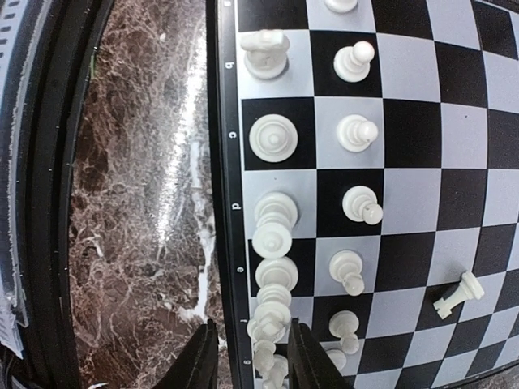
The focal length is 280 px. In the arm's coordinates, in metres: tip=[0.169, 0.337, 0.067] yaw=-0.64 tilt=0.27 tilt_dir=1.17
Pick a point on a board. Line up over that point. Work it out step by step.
Board: at (439, 93)
Going straight down, the gripper lands at: (258, 286)
Error right in the image ≈ 0.086 m
Error up in the image ≈ 0.095 m
Image right, in the arm's axes = (cos(yaw), sin(yaw)) = (cos(-0.64), sin(-0.64)) = (0.802, -0.597)
Image up, in the arm's axes = (-sin(yaw), cos(yaw)) = (0.597, 0.802)
Move = error right × image right + error up × image up = 0.086 × (0.802, -0.597) + 0.095 × (0.597, 0.802) = (0.126, 0.025) m
Target = tip + move = (0.169, 0.337) + (0.126, 0.025) = (0.295, 0.362) m
Length of the move = √(0.126² + 0.025²) = 0.128 m
Lined up before the move (within 0.02 m)? 0.128 ≥ 0.02, so no
